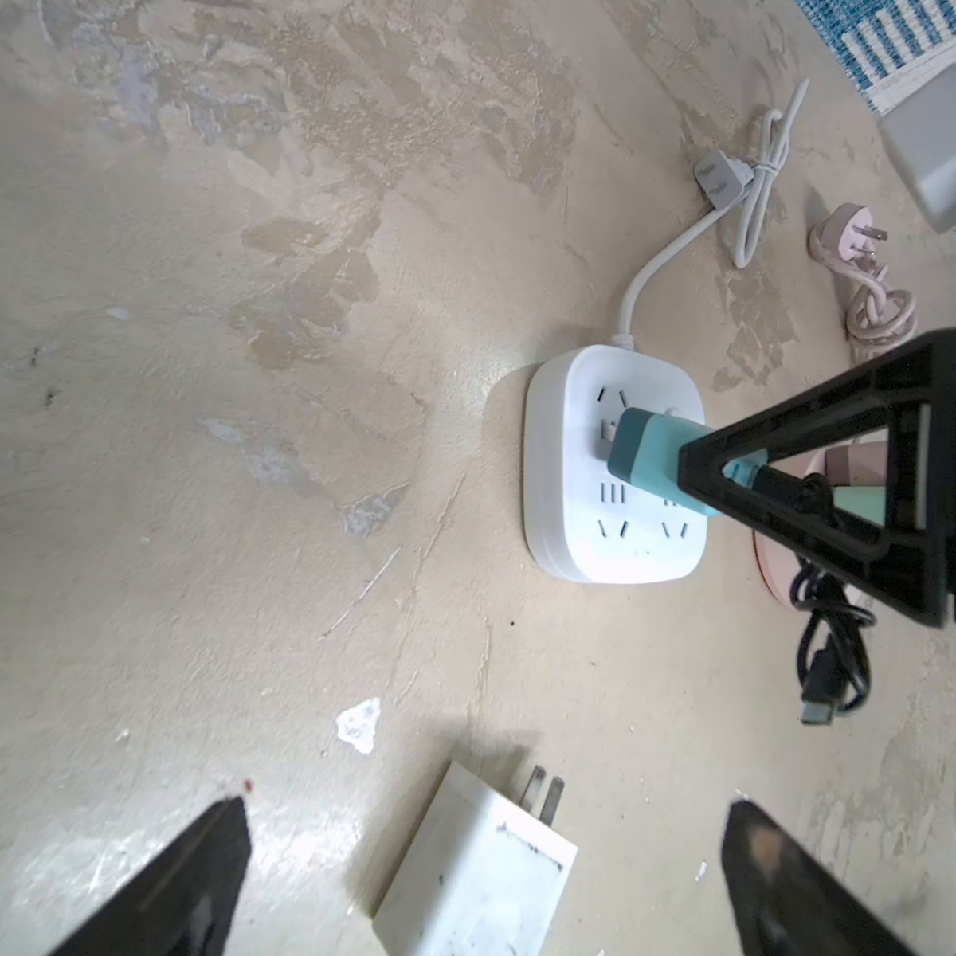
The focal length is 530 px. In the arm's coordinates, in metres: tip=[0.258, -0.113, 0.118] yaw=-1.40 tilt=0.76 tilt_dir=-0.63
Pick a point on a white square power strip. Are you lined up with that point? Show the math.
White square power strip: at (605, 532)
Where the gripper would land if it went straight down: (302, 632)
Gap right in the image ≈ 0.116 m
Gap up in the image ≈ 0.029 m
Image right, in the arm's axes = (cos(yaw), sin(yaw)) = (cos(-1.40), sin(-1.40)) = (0.170, -0.985)
Image up, in the arm's axes = (-sin(yaw), cos(yaw)) = (0.985, 0.170)
Move = gap right · image right + gap up · image up = 0.116 · (0.170, -0.985) + 0.029 · (0.985, 0.170) = (0.048, -0.109) m
Goal = tip + move = (0.258, -0.113) + (0.048, -0.109) = (0.306, -0.222) m
Distance to move = √(0.048² + (-0.109)²) = 0.119 m
Lined up (within 0.02 m)? 0.119 ≥ 0.02, so no
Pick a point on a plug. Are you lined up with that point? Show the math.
Plug: at (721, 174)
Where the gripper would land if it went straight down: (302, 632)
Gap right in the image ≈ 0.252 m
Gap up in the image ≈ 0.226 m
Image right, in the arm's axes = (cos(yaw), sin(yaw)) = (cos(-1.40), sin(-1.40)) = (0.170, -0.985)
Image up, in the arm's axes = (-sin(yaw), cos(yaw)) = (0.985, 0.170)
Move = gap right · image right + gap up · image up = 0.252 · (0.170, -0.985) + 0.226 · (0.985, 0.170) = (0.265, -0.210) m
Goal = tip + move = (0.258, -0.113) + (0.265, -0.210) = (0.523, -0.323) m
Distance to move = √(0.265² + (-0.210)²) = 0.338 m
Lined up (within 0.02 m)? 0.338 ≥ 0.02, so no
